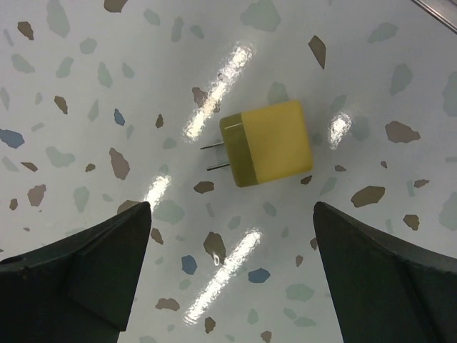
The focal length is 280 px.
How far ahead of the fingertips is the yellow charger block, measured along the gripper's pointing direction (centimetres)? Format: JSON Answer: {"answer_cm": 2.8}
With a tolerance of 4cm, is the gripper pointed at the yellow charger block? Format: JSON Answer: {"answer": true}
